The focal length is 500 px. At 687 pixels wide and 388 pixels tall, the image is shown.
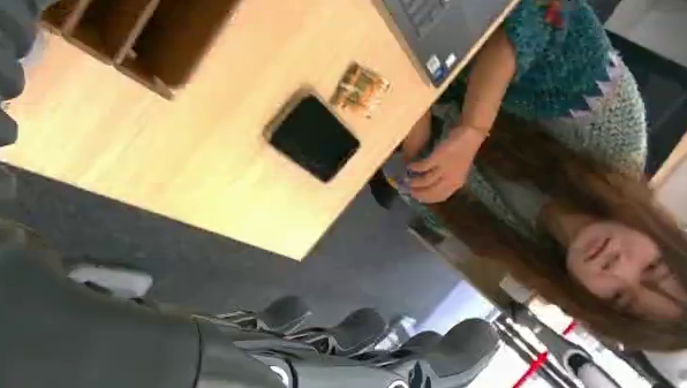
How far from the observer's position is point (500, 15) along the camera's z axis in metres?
0.722

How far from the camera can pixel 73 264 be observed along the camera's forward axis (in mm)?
1494

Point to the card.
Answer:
[360, 88]

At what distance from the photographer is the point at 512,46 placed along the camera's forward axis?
2.569 ft

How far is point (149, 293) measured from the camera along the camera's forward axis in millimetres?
1818

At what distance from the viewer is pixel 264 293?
2.392 m
